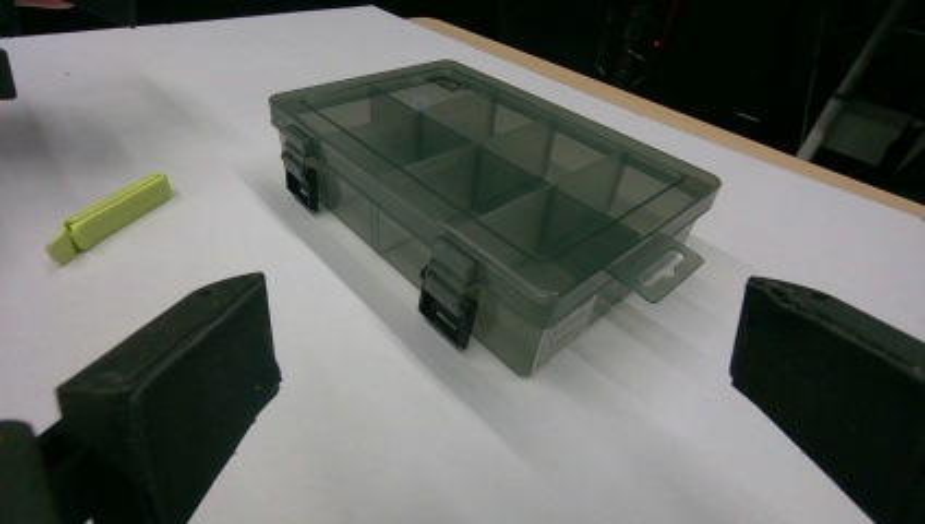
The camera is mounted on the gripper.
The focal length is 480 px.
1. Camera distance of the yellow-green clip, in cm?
23
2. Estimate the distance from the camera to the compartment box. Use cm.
21
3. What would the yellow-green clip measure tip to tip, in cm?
6
